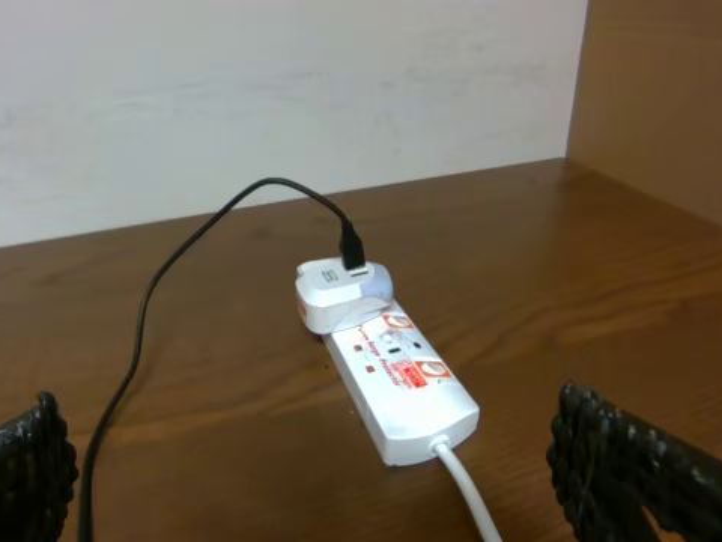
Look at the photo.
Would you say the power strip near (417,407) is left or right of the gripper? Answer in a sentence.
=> Pretty sure it's right.
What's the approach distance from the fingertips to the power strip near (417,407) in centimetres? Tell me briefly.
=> Still 15.5 centimetres.
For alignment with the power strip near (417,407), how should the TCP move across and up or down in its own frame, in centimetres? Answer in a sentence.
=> Move 6.7 centimetres right and 12.1 centimetres down.
